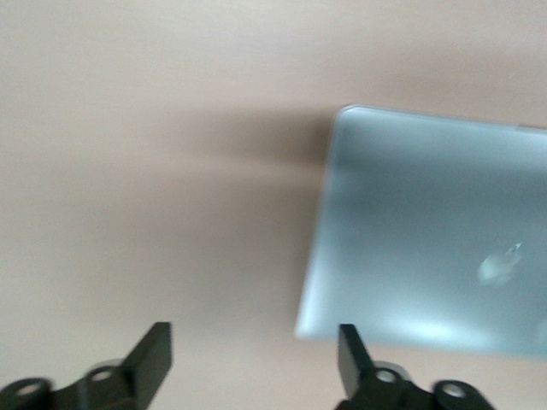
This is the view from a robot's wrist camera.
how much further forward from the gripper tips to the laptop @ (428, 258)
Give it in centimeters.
11.3
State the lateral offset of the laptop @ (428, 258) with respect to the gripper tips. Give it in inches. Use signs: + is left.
-5.4
